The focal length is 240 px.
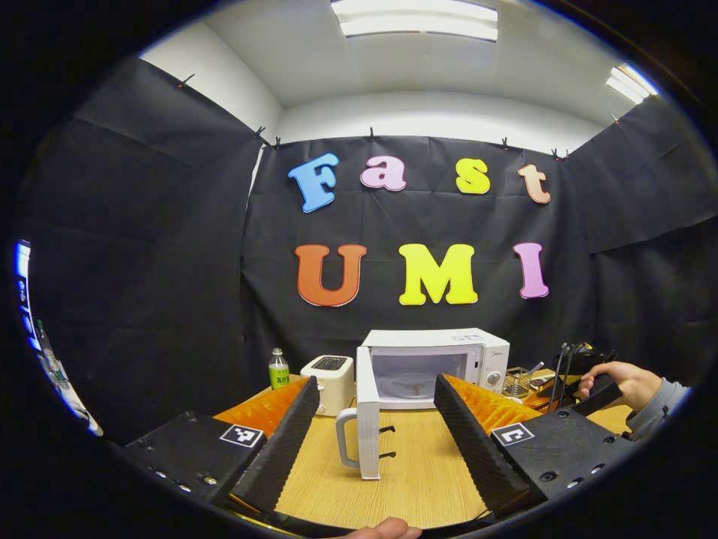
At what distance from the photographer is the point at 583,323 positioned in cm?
73.2

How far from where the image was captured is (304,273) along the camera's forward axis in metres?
0.994

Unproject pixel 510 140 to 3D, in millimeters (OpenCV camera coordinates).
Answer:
(882, -896, 1021)

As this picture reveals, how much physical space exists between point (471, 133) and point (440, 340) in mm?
1332

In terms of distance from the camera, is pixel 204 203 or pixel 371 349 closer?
pixel 371 349

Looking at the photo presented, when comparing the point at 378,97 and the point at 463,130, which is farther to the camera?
the point at 378,97

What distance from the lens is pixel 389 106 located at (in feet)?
4.457

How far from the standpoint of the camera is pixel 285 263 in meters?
1.011

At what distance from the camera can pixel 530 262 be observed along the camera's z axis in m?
0.855

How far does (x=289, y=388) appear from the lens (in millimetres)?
128

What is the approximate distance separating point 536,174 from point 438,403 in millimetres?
1358

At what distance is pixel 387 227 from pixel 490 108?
1.343 m

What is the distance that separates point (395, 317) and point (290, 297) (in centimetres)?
44.7

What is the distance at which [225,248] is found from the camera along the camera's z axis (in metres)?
0.935

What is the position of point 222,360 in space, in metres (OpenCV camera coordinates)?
(-0.596, 0.433, 0.837)

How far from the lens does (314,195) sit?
1.054 m

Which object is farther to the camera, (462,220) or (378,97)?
(378,97)

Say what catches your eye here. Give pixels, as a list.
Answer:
- wooden table (422, 479)
- microwave oven (429, 367)
